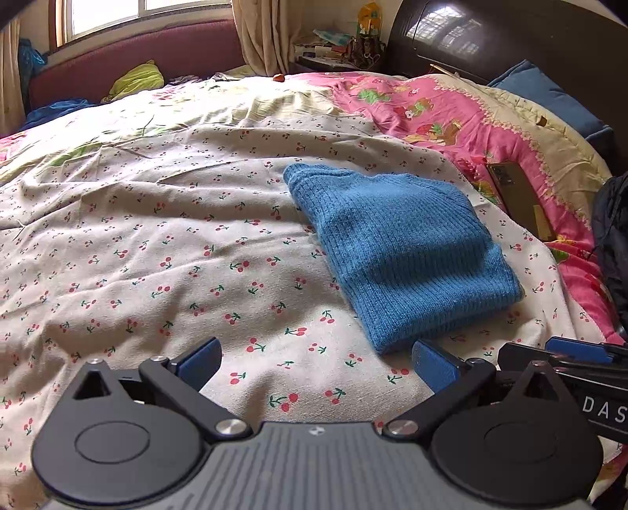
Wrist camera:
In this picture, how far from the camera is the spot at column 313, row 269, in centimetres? About 27.0 cm
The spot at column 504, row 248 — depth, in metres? About 0.319 m
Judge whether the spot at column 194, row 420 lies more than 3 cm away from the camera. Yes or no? Yes
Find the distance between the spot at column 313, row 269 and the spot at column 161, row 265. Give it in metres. About 0.150 m
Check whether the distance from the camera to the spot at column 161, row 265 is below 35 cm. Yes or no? Yes
